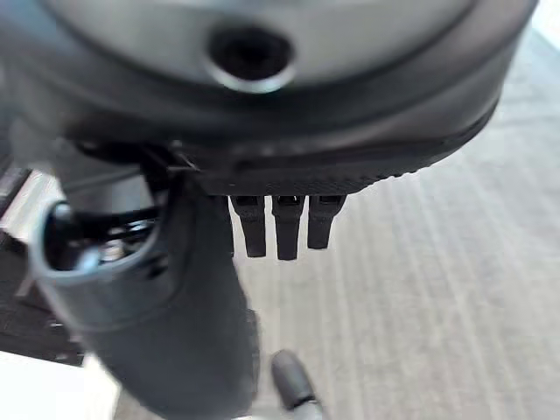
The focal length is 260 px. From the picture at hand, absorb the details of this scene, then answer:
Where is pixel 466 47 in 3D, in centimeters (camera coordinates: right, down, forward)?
(3.2, -2.9, 4.4)

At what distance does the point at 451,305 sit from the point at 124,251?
66.0 centimetres

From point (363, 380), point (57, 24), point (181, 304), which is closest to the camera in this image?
point (57, 24)

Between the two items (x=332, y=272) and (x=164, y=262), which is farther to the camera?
(x=332, y=272)

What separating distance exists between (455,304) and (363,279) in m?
0.188

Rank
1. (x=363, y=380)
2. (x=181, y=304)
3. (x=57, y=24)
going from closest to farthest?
(x=57, y=24), (x=181, y=304), (x=363, y=380)

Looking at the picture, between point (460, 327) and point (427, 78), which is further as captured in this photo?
point (460, 327)

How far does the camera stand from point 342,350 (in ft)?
1.827

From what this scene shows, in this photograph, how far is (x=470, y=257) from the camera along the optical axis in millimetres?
590

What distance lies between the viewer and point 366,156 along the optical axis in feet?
0.201

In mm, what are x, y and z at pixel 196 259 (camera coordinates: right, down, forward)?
(-19, 9, 62)

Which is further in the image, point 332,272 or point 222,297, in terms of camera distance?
point 332,272

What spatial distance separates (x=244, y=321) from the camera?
8.5cm

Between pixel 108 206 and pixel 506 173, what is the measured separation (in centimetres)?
87.9

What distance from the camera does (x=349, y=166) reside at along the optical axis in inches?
2.55

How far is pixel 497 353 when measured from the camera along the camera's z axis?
1.624ft

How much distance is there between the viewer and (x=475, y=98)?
5.0 centimetres

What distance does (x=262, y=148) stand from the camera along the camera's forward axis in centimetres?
5.6

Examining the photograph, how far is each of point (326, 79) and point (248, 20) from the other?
1.6 cm

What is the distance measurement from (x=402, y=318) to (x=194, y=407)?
0.583m

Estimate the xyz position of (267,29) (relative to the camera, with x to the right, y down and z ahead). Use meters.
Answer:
(-0.002, -0.029, 0.040)

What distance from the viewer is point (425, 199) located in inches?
26.94

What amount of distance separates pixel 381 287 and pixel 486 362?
0.225 meters
